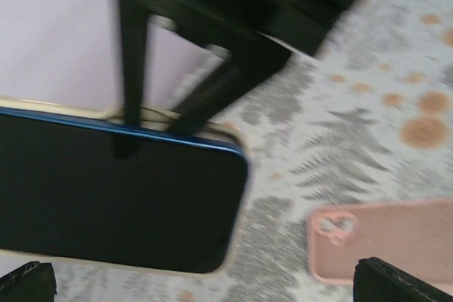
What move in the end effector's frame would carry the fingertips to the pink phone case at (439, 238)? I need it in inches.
right 8.2 in, down 4.1 in and forward 6.0 in
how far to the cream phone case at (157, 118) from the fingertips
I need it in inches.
approx 2.9 in
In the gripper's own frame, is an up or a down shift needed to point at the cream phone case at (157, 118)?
up
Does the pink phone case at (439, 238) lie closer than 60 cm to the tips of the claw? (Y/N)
Y
